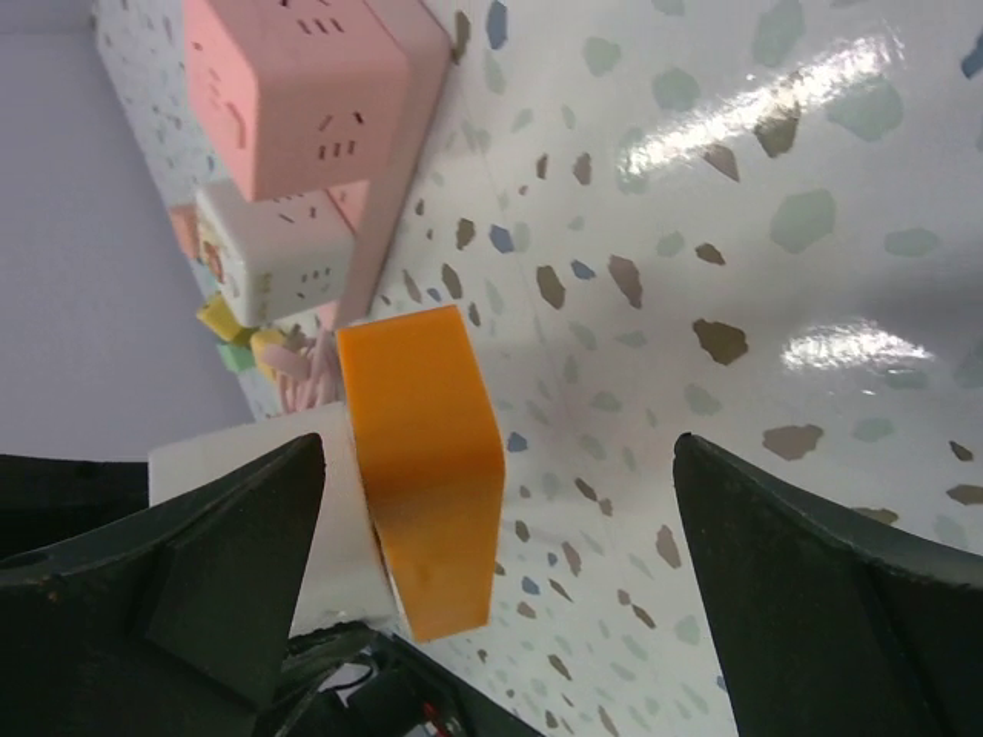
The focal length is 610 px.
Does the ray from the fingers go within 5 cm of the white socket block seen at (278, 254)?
No.
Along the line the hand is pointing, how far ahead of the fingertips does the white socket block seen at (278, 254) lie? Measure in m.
Something like 0.142 m.
